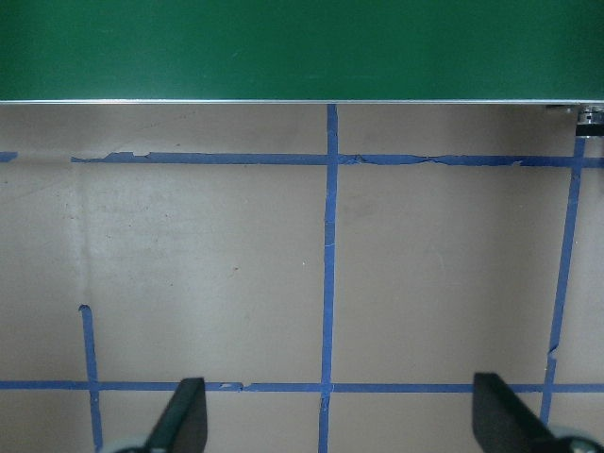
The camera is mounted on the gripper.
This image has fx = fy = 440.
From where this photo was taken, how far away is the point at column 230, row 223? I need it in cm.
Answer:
About 42.9 cm.
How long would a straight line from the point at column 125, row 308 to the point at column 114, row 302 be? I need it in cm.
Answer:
Around 1.2 cm.
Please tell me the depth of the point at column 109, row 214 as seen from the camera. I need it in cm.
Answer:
The point at column 109, row 214 sits about 42.6 cm away.
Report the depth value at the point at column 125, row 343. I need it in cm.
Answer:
Roughly 45.1 cm.
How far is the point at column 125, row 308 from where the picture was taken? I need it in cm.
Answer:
I'd estimate 44.4 cm.
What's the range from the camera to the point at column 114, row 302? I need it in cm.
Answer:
Estimated at 44.3 cm.
